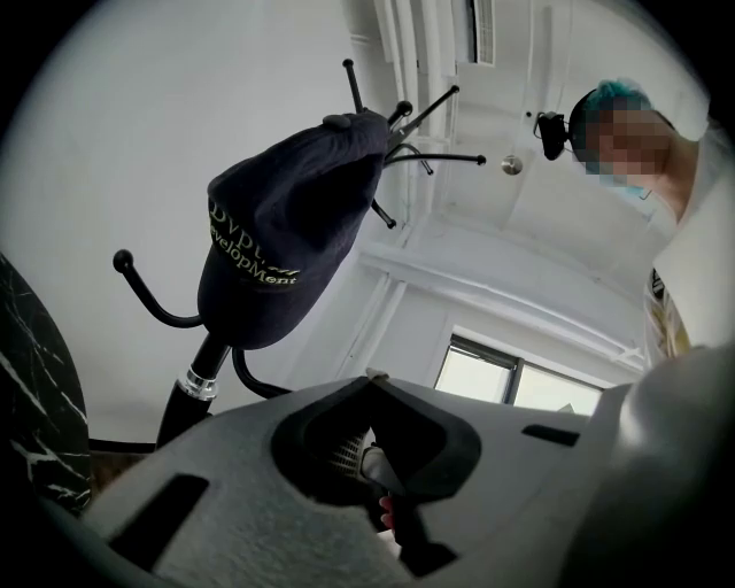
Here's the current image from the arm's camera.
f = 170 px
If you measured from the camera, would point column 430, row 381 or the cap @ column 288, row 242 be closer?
cap @ column 288, row 242
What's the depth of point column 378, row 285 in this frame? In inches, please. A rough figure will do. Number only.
68
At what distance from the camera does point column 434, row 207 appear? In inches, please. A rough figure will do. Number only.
78
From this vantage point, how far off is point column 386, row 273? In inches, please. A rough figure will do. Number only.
69
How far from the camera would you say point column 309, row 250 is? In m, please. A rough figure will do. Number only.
0.10
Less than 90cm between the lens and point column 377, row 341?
Nope.
